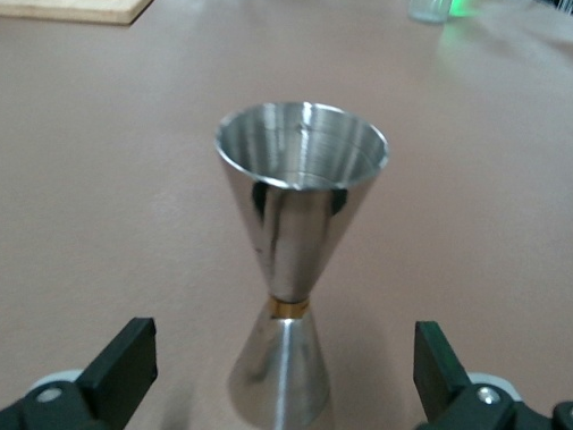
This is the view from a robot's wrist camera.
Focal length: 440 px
lateral offset of the metal jigger from the gripper fingers?
=> right: 0.7 centimetres
Could you estimate how far the metal jigger is from the camera?
=> 13.8 centimetres
gripper cam: up or down to line up with the metal jigger?
=> up
